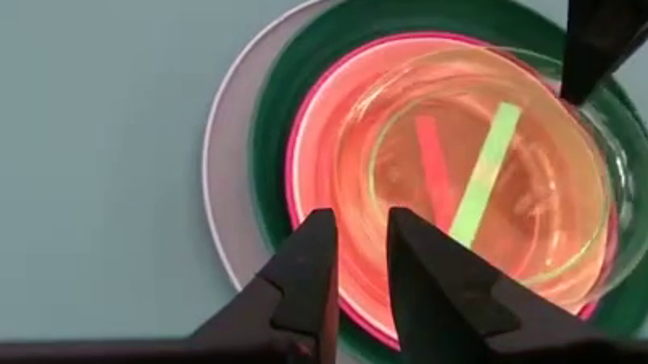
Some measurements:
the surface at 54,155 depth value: 29.5 centimetres
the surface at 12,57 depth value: 31.0 centimetres
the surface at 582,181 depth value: 32.9 centimetres
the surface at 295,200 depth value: 28.5 centimetres
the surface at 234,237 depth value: 29.5 centimetres
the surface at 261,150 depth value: 29.0 centimetres
